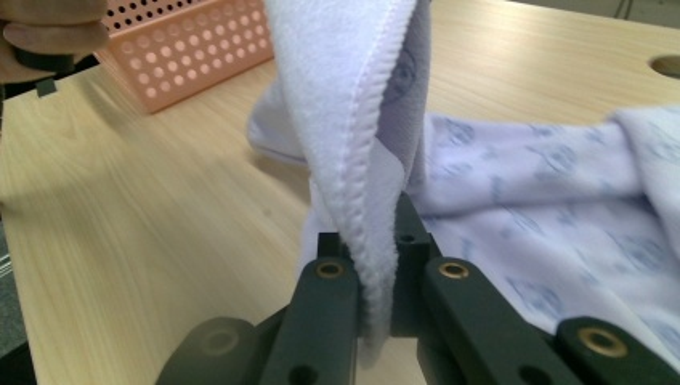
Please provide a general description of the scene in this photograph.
A dark gripper is holding up part of a pale, soft cloth with a faint blue printed pattern, while the rest of the cloth lies to the right. A perforated pink or orange plastic container stands in the background, and part of a person's hand is visible at the upper left.

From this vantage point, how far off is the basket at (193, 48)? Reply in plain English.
Judging by eye, the basket at (193, 48) is 0.355 m from the camera.

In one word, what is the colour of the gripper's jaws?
Black

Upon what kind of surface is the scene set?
The scene is set on a light tabletop with a wood-grain finish.

